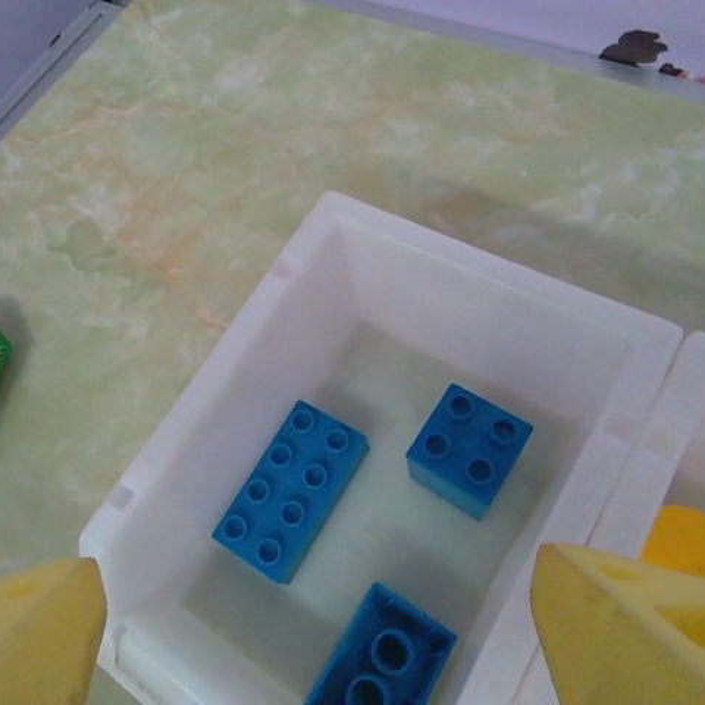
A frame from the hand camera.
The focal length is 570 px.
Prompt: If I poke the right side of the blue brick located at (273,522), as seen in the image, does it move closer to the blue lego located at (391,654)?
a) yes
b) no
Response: b)

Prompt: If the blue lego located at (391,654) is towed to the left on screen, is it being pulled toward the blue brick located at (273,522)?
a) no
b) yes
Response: b)

